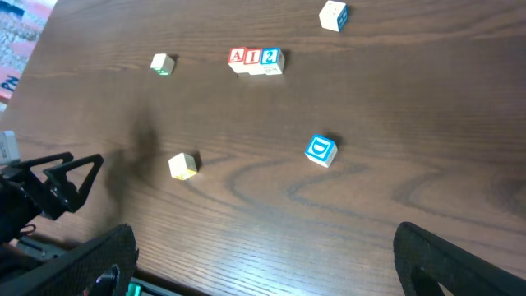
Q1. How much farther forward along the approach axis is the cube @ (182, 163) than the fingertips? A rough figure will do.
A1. 30 cm.

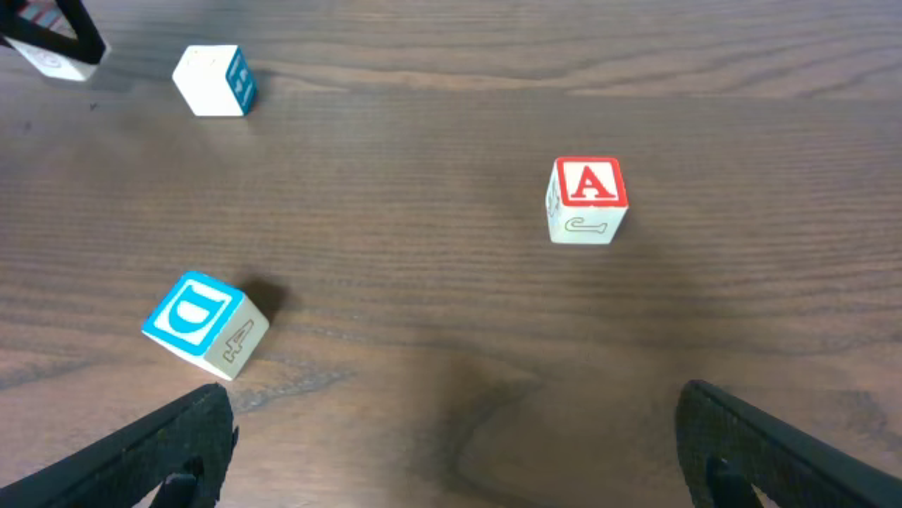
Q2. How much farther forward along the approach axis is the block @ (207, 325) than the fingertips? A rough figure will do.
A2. 7 cm.

